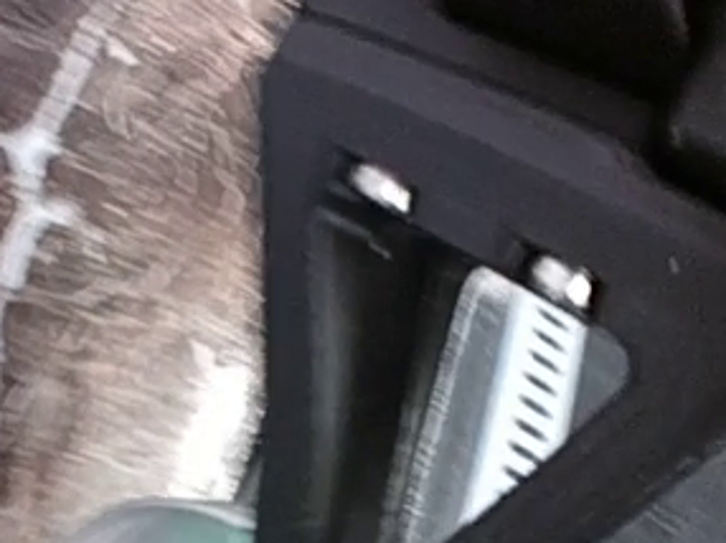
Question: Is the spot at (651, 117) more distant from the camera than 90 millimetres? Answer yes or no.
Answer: no

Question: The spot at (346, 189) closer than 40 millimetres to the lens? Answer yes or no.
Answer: no

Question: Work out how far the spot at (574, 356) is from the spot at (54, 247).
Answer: Close to 226 millimetres.

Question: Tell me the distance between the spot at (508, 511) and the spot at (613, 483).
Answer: approx 13 millimetres

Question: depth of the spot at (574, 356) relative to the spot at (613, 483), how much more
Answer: Close to 300 millimetres.

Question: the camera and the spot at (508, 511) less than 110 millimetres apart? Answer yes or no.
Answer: yes

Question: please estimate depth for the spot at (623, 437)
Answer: Estimated at 79 millimetres.

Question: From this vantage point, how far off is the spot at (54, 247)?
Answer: It's roughly 276 millimetres from the lens.

